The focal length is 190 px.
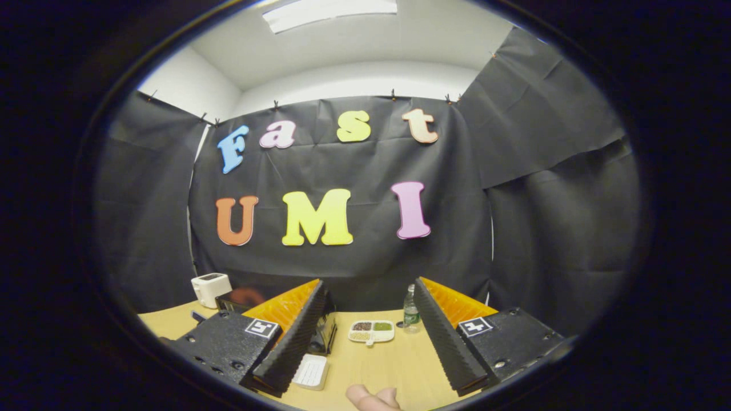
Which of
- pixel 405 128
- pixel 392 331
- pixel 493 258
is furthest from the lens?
pixel 405 128

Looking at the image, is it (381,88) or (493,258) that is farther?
(381,88)

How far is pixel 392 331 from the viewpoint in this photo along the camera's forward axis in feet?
1.650

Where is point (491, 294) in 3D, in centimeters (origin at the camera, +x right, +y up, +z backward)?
(67.4, -52.2, -72.6)

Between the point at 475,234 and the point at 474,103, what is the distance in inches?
33.27

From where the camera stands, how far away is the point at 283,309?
92 mm

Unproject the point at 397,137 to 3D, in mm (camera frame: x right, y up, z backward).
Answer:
(169, 454, -947)

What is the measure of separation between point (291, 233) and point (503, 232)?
104.2 cm

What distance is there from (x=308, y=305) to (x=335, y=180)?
0.865m

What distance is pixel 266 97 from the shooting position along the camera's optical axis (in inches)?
40.06

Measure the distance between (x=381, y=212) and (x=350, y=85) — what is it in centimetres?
111.2

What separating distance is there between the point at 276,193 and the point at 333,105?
2.394ft

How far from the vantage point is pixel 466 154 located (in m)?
0.898

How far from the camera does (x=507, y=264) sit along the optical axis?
650 mm

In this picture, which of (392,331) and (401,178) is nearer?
(392,331)

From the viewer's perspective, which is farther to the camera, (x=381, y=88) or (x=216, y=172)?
(x=381, y=88)

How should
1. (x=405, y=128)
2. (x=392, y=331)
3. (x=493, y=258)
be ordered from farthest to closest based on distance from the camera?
(x=405, y=128) → (x=493, y=258) → (x=392, y=331)

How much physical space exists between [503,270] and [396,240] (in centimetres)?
58.8

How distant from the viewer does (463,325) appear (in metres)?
0.066

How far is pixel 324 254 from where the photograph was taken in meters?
0.850

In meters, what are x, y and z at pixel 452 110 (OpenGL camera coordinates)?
(0.558, 0.734, -0.952)

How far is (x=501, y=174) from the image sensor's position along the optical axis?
0.689 m

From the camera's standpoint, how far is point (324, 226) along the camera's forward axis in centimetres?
87.7
